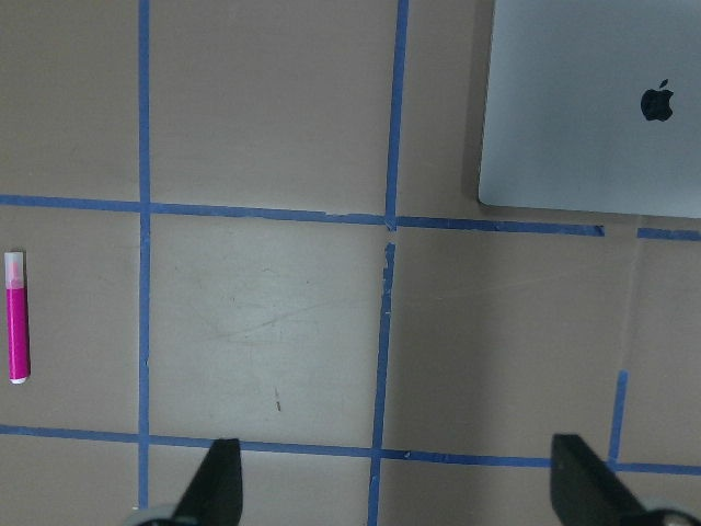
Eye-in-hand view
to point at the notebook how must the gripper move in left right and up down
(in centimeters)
Just 20.5 centimetres right and 17.1 centimetres up.
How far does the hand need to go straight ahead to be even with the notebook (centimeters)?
31.7 centimetres more.
